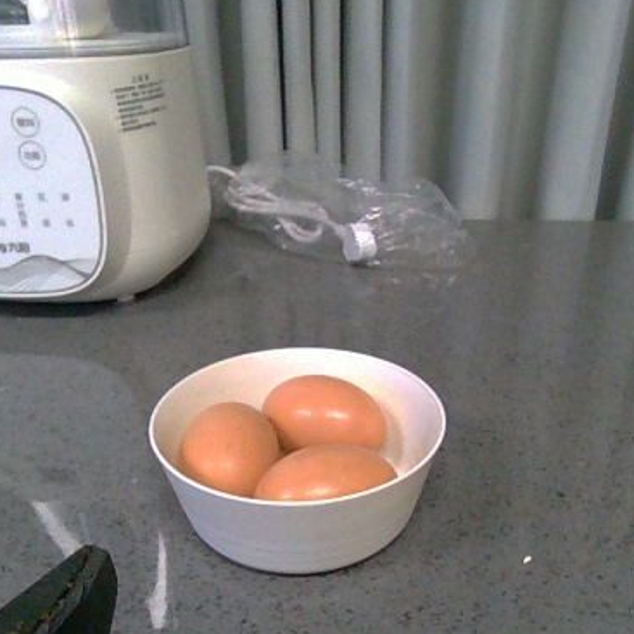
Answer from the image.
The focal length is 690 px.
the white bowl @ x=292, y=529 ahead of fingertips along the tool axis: 10.9 cm
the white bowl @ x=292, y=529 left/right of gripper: left
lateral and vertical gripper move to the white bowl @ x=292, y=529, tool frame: left by 2.0 cm; down by 8.5 cm
